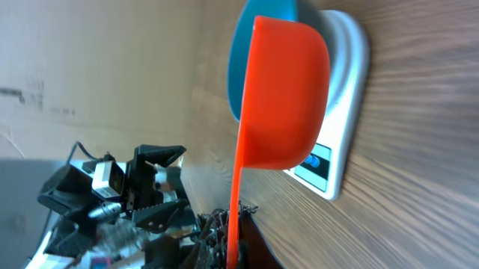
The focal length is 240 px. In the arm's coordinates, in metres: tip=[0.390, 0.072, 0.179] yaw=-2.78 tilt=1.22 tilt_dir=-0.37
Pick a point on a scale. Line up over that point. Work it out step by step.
Scale: at (318, 172)
Where the gripper would land: (470, 211)
Offset right in the picture: about -0.133 m
Offset up in the picture: about 0.038 m
Picture right, in the arm's axes = (cos(yaw), sin(yaw)) = (cos(-2.78), sin(-2.78)) = (-0.935, -0.354)
Picture up, in the arm's axes = (-sin(yaw), cos(yaw)) = (0.354, -0.935)
Move = offset right * picture right + offset up * picture up = -0.133 * (-0.935, -0.354) + 0.038 * (0.354, -0.935) = (0.138, 0.012) m
Target = tip + move = (0.390, 0.072) + (0.138, 0.012) = (0.528, 0.084) m
Length of the move = sqrt(0.138^2 + 0.012^2) = 0.139 m
Lined up before moving (within 0.02 m)? 0.139 >= 0.02, so no
